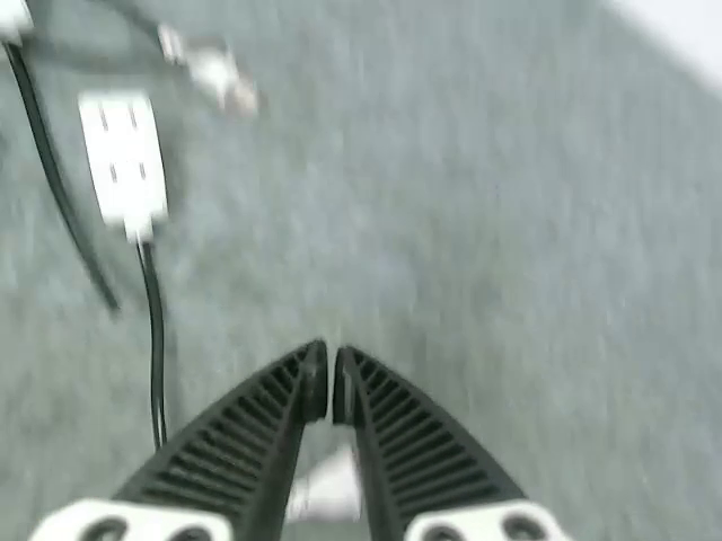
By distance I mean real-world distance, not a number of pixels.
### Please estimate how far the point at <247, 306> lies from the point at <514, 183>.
19.0 cm

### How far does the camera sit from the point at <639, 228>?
36.6 cm

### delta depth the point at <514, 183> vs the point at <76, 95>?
8.9 cm

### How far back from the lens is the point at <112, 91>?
25.0 cm

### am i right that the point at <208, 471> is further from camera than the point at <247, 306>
No

